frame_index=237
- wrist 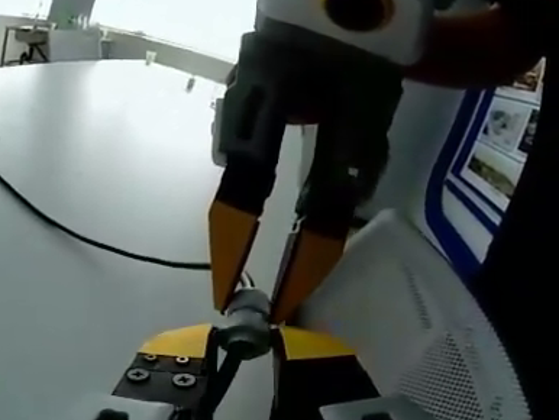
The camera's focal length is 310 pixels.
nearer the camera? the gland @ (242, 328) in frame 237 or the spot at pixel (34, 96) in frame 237 the gland @ (242, 328) in frame 237
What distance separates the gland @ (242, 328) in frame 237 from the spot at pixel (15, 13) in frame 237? 4372 millimetres
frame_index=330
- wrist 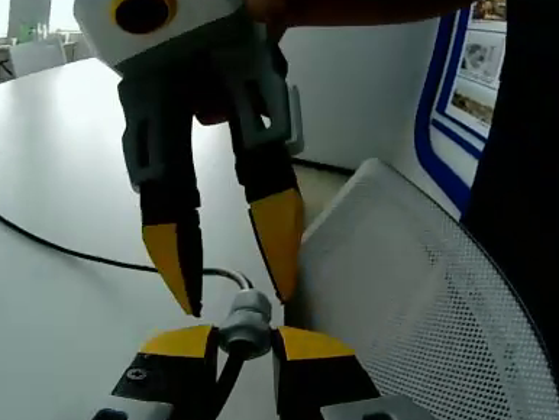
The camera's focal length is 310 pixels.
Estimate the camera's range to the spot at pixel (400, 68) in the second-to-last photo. 119 millimetres
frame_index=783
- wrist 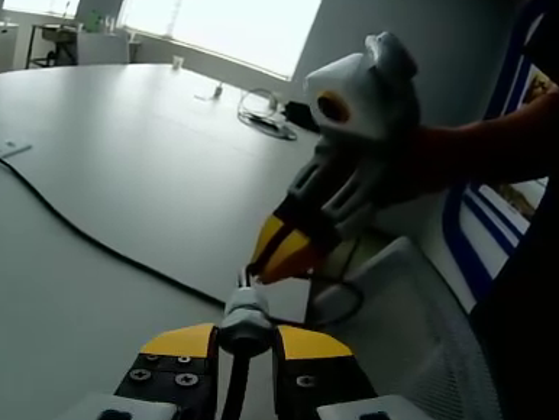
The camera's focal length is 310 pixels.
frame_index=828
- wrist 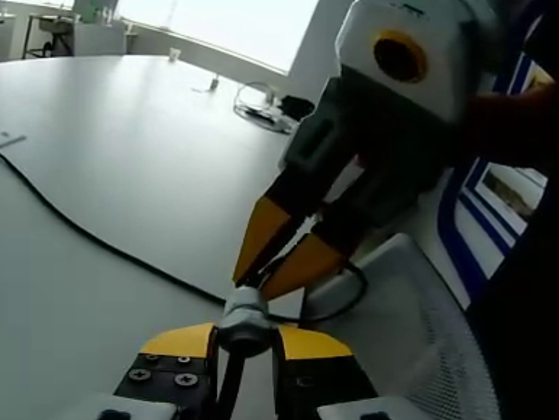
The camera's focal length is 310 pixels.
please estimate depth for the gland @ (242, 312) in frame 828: 116 millimetres
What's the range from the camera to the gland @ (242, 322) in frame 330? 121 millimetres
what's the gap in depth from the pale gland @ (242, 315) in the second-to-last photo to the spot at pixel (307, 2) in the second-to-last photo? 1964 millimetres
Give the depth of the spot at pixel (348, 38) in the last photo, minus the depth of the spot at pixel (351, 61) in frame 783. -62 millimetres
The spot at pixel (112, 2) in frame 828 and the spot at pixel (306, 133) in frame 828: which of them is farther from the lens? the spot at pixel (112, 2) in frame 828
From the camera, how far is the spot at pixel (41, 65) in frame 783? 2468 millimetres
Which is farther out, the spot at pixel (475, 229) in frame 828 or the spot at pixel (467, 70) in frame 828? the spot at pixel (475, 229) in frame 828
